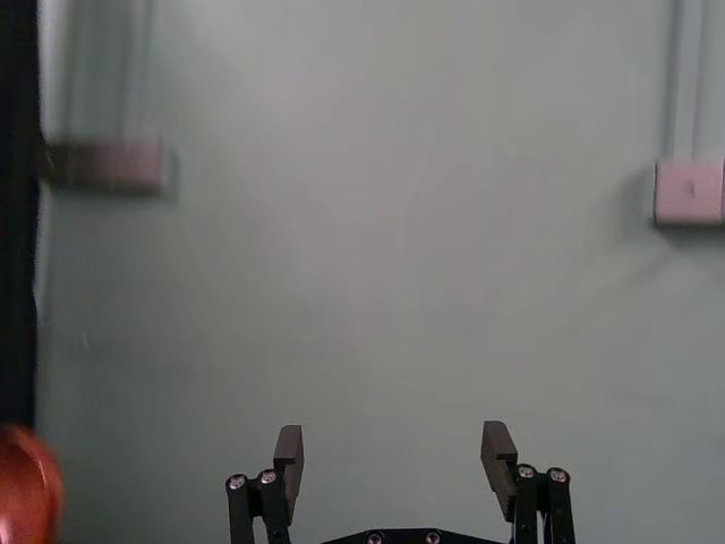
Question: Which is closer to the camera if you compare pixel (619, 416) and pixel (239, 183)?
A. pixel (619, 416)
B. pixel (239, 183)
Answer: A

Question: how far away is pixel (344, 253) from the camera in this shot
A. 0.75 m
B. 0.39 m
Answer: A

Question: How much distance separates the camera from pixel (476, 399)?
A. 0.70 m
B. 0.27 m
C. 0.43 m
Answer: A

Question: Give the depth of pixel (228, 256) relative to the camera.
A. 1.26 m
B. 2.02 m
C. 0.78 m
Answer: C

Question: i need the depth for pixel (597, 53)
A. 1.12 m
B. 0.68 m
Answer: B

